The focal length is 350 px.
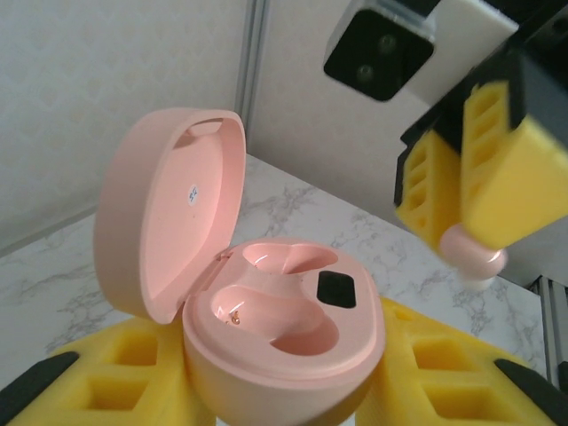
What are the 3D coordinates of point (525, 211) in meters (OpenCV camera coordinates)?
(0.077, 0.000, 0.109)

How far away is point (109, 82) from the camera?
519mm

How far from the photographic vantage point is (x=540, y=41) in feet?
0.453

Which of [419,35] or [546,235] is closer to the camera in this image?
[419,35]

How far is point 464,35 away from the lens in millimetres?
156

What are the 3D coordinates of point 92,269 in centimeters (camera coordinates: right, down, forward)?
(-26.3, 7.9, 48.1)

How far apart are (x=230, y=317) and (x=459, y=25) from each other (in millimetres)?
162

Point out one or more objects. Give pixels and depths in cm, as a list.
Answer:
- lid [169,213]: 7.1 cm
- pink earbud [475,257]: 11.7 cm
- pink case [284,328]: 7.0 cm

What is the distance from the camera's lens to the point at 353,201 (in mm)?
828

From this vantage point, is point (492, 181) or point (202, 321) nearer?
point (202, 321)

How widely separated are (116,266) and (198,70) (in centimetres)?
69.5

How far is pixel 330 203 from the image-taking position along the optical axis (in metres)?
0.738

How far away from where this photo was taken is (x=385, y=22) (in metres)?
0.148

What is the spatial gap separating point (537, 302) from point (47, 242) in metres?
0.815

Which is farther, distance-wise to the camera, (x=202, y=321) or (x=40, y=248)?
(x=40, y=248)

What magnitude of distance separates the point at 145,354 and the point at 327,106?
0.747 metres

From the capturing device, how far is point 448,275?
625 mm

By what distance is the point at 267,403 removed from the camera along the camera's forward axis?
53 mm
